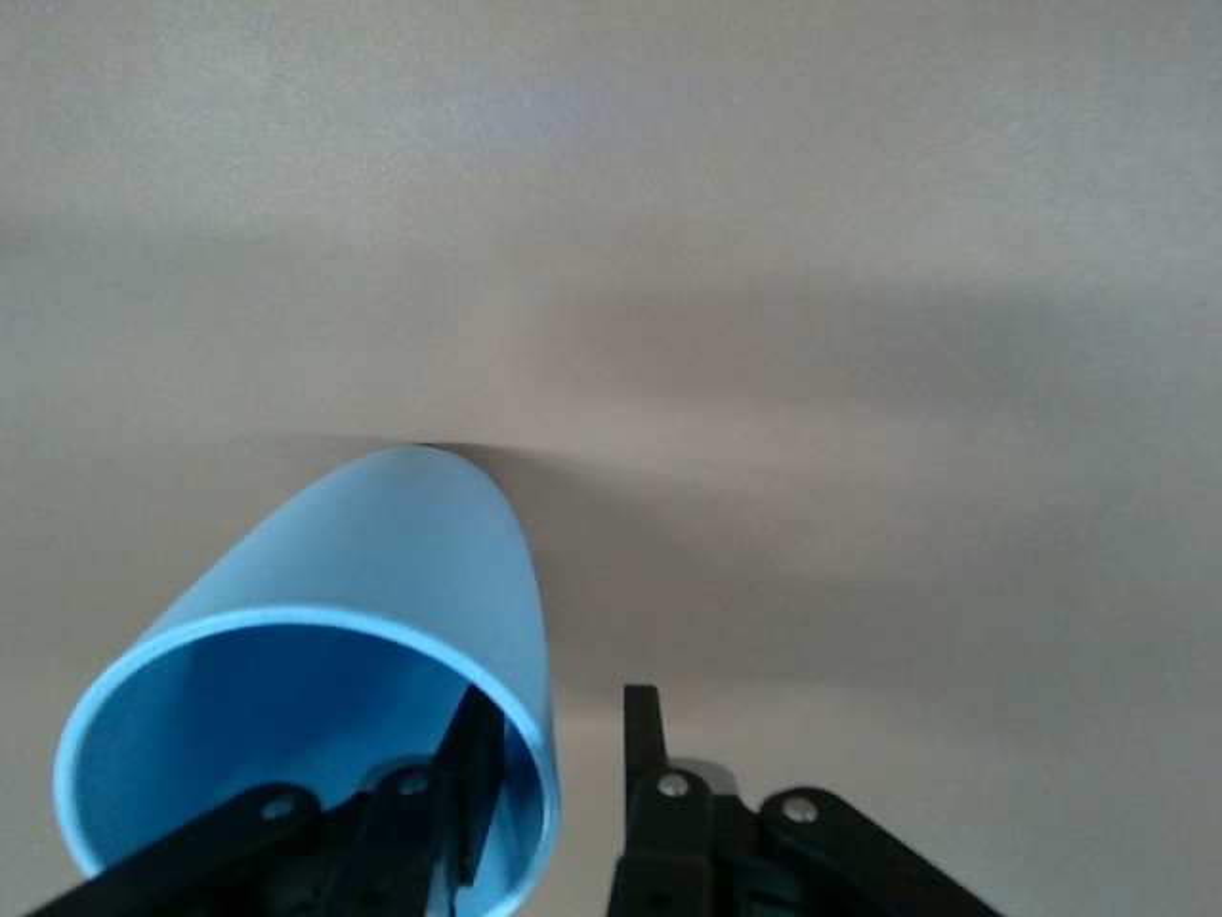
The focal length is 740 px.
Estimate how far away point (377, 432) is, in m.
0.208
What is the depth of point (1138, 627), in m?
0.221
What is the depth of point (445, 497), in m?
0.168
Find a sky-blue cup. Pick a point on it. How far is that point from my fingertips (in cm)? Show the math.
Where the fingertips would meet: pixel (567, 730), depth ≈ 16.4 cm
Sky-blue cup: pixel (319, 658), depth ≈ 18.7 cm
Ahead = object depth − fingertip depth = 18.7 − 16.4 = 2.3 cm
Right of the fingertips ≈ -6.5 cm
Down from the fingertips ≈ -1.0 cm
Distance = √(ahead² + right² + down²) = √(2.3² + (-6.5)² + (-1.0)²) = 7.0 cm
